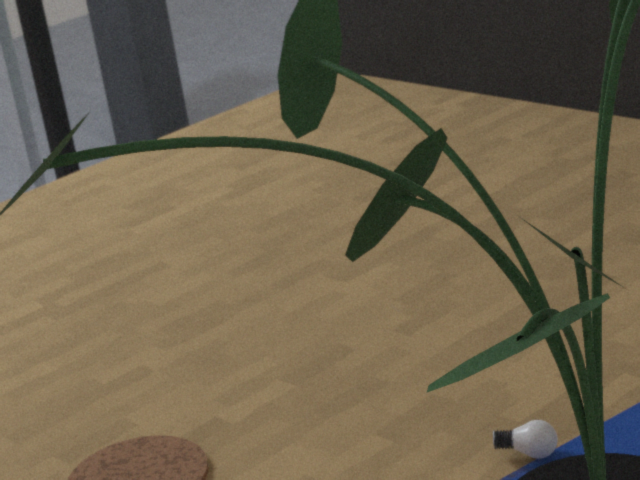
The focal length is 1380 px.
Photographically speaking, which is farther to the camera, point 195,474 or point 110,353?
point 110,353

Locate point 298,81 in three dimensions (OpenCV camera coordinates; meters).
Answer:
(-0.011, -0.081, 0.703)

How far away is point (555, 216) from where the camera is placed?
113.4cm

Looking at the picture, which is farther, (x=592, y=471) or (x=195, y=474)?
(x=195, y=474)

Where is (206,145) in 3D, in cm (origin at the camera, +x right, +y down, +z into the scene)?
(-4.0, -3.4, 49.4)

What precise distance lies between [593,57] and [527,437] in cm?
62.0

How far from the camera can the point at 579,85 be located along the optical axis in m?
1.355

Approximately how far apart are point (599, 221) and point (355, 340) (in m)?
0.437

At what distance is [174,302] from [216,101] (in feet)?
10.675

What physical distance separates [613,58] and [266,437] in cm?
41.6

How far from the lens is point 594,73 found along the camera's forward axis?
133.6 centimetres

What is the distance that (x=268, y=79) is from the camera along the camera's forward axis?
4439 millimetres

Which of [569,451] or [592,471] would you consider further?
[569,451]

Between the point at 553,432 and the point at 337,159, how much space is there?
13.68 inches

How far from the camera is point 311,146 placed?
50.8 cm

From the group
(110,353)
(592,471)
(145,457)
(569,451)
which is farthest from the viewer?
(110,353)

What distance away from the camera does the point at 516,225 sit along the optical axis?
1.128 metres

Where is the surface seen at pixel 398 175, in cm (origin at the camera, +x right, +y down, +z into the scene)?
(3.0, -2.4, 52.4)

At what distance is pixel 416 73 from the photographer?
4.977 ft

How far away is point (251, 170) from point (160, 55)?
2555 mm

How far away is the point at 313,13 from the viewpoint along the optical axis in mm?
718

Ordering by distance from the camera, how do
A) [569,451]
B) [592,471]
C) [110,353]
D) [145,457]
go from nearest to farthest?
[592,471] → [569,451] → [145,457] → [110,353]

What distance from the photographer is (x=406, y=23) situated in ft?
4.920
